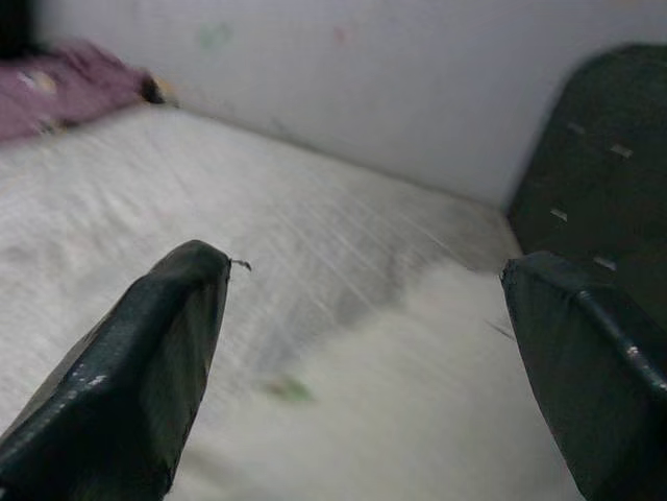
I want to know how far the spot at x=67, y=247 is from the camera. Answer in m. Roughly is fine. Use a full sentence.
In camera coordinates, the spot at x=67, y=247 has a depth of 0.70 m.
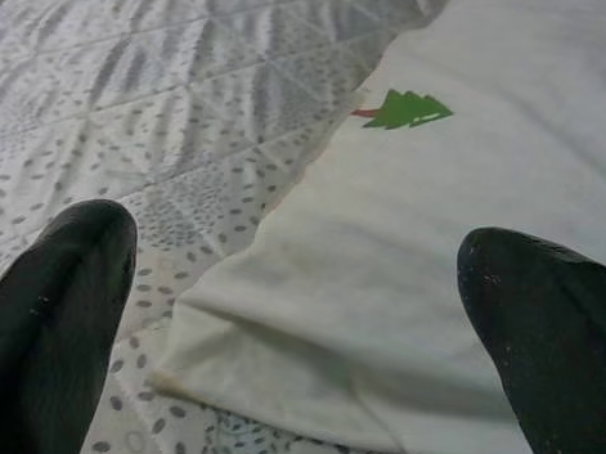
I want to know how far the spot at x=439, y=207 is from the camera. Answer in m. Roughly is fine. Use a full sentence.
In camera coordinates, the spot at x=439, y=207 has a depth of 0.25 m.
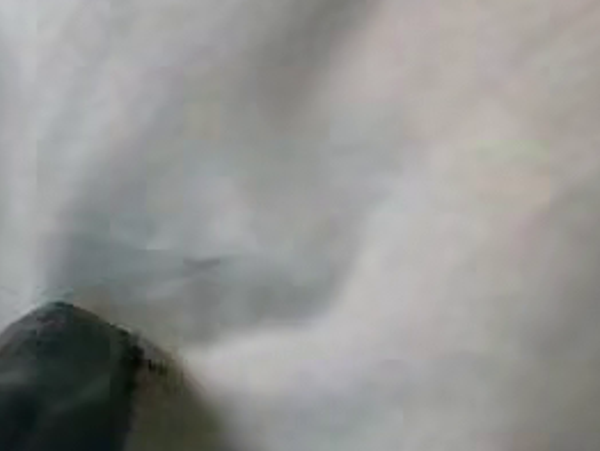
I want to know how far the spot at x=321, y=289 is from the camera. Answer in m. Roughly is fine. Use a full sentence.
In camera coordinates, the spot at x=321, y=289 has a depth of 0.08 m.
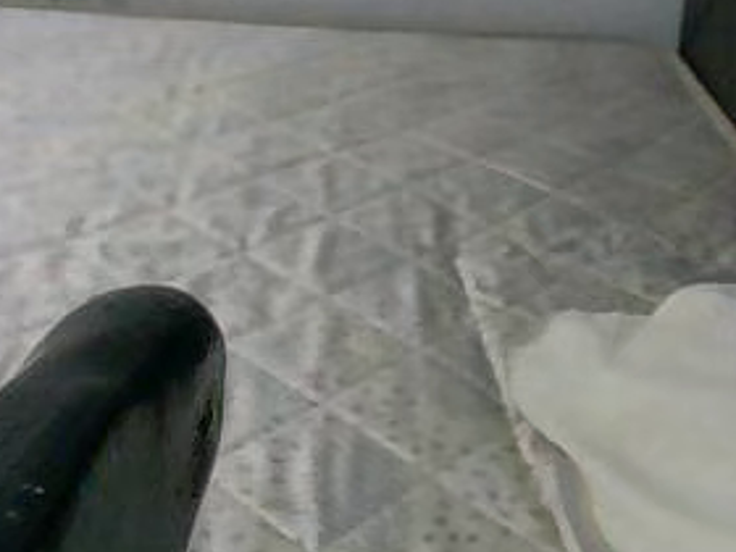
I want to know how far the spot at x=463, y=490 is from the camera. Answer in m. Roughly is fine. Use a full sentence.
In camera coordinates, the spot at x=463, y=490 has a depth of 0.63 m.
